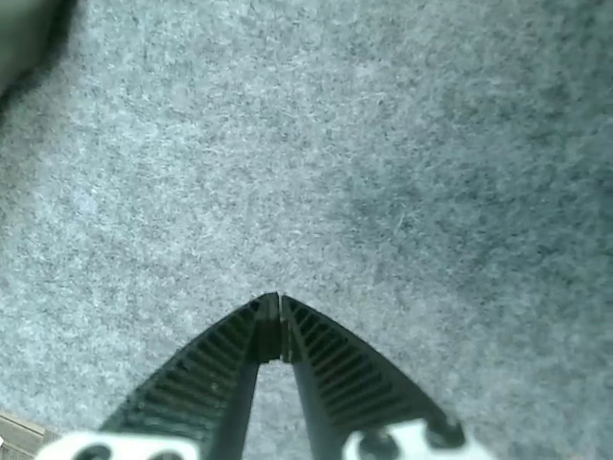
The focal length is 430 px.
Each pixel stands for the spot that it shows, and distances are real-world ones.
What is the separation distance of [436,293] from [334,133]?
0.066 meters

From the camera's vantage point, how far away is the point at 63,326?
0.189 m

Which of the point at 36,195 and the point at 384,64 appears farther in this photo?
the point at 36,195

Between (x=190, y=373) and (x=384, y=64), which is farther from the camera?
(x=384, y=64)

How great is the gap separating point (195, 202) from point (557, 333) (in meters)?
0.136

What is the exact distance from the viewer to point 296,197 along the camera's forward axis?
0.511ft

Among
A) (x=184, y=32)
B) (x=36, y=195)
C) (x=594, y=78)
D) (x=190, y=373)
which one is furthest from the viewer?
(x=36, y=195)

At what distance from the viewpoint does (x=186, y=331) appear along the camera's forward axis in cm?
17.7

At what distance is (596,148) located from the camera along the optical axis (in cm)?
13.3

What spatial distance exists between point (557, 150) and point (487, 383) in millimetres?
83

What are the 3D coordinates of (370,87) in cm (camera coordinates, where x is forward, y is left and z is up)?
(14.2, -2.1, 4.7)

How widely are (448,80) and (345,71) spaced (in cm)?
3.3

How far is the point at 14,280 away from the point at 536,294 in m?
0.209

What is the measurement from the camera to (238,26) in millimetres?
147

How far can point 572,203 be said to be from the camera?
13.8 centimetres

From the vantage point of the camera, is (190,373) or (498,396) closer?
(190,373)

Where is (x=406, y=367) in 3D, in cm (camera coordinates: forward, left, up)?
(16.1, -3.8, -5.1)

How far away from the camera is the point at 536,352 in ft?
0.490

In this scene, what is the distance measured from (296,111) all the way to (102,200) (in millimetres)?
86

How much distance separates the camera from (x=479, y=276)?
0.148 meters

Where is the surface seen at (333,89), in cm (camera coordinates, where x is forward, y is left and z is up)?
(14.5, -1.0, 4.7)

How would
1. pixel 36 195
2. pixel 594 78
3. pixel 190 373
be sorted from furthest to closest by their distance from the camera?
pixel 36 195 > pixel 594 78 > pixel 190 373

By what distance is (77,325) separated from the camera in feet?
0.616
